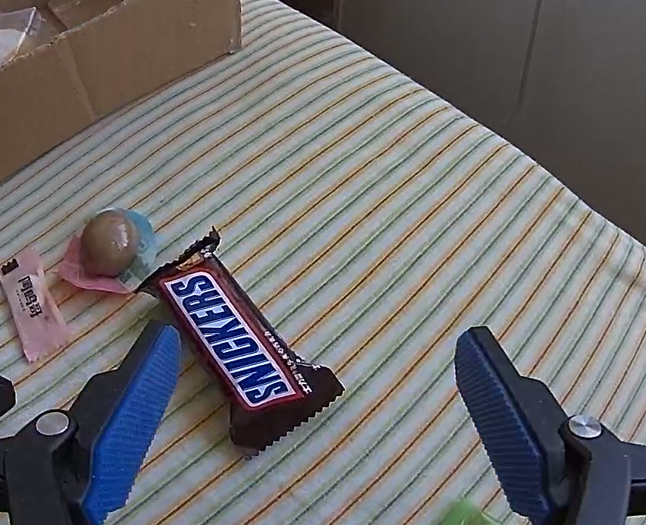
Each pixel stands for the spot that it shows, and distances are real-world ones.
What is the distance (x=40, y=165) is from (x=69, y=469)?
0.615 ft

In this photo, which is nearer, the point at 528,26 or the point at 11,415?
the point at 11,415

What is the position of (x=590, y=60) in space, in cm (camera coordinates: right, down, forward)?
(30.8, -22.0, 43.3)

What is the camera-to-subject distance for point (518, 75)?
0.52 m

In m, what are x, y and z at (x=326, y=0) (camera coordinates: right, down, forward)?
(0.007, -0.420, 0.669)

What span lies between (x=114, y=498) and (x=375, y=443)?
103mm

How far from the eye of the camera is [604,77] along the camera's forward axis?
17.02 inches

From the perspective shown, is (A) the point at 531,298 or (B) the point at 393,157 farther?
(B) the point at 393,157

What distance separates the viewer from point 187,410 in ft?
0.51

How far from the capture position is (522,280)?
0.19 meters

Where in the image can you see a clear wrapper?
(111,251)

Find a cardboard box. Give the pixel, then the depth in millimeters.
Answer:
[46,95], 177 millimeters

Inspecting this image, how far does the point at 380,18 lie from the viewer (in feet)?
2.06

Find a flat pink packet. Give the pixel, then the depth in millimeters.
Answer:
(35,312), 164 millimeters

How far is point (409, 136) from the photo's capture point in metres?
0.22

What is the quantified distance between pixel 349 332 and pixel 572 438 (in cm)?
10.9

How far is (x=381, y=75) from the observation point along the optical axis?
0.801ft

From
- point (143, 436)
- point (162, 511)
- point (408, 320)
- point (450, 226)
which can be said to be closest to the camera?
point (143, 436)

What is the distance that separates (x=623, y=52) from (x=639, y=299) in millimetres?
369

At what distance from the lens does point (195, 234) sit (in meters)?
0.19
